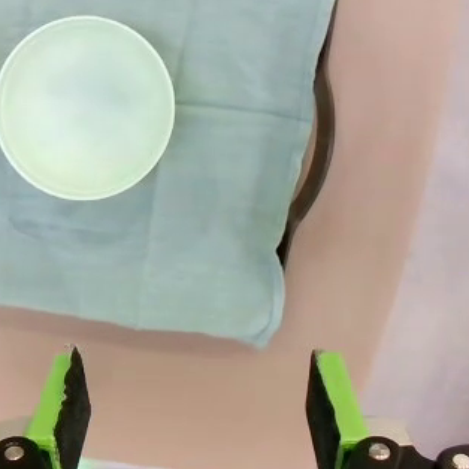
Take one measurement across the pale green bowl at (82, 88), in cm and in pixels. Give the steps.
Physical size ≈ 11.5 cm
Edge pixels: (83, 17), (83, 199)
Size in the image = 199 - 17 = 182 px
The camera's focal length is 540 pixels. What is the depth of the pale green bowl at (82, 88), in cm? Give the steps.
Distance from the camera = focal length * physical size / size in the image = 540 * 11.5 / 182 = 34.1 cm
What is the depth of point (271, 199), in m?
0.390
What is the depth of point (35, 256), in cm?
39.7
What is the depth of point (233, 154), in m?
0.384
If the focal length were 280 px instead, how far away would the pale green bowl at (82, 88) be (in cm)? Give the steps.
Distance from the camera = focal length * physical size / size in the image = 280 * 11.5 / 182 = 17.7 cm
